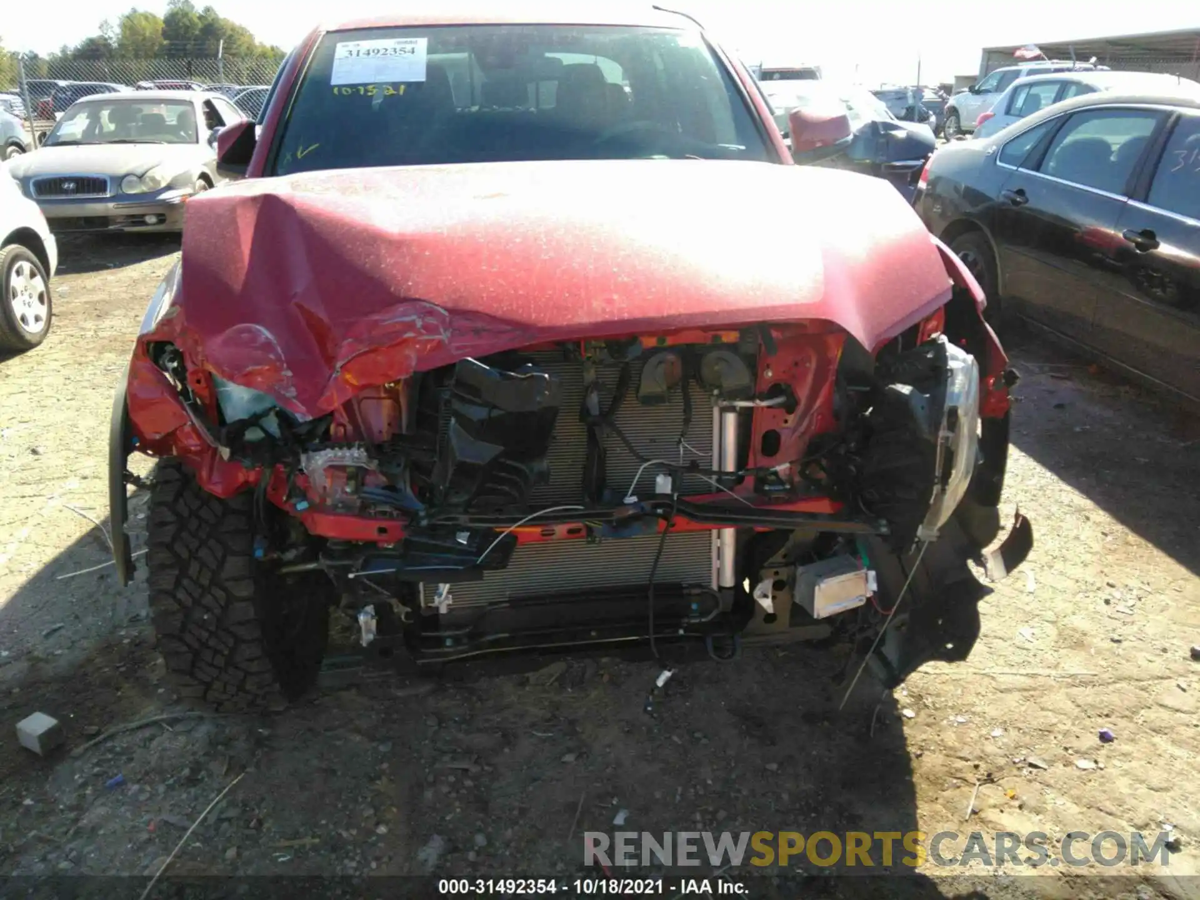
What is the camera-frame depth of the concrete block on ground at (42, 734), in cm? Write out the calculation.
Edge pixels: (16, 734), (63, 734)
Physical size across the line of sight ≈ 13.7 cm
Size in pixels = 63 − 16 = 47 px
Focal length ≈ 900 px
Depth = focal length × physical size ÷ size in pixels = 900 × 13.7 ÷ 47 = 262.3 cm
